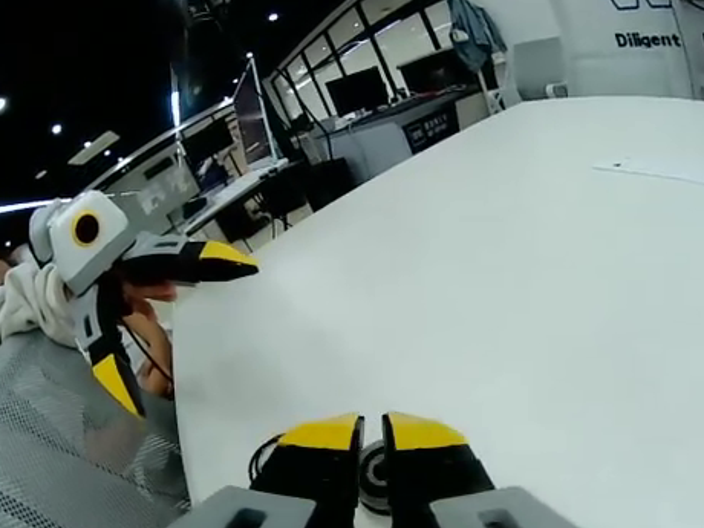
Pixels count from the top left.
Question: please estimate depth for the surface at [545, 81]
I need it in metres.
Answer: 1.668

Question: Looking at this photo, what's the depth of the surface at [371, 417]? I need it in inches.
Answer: 7.6

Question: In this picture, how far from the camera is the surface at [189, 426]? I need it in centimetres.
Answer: 24.9

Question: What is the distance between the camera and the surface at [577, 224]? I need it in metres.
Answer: 0.261

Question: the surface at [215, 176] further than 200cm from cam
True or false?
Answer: true

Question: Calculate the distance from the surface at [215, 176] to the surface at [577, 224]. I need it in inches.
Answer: 162.7

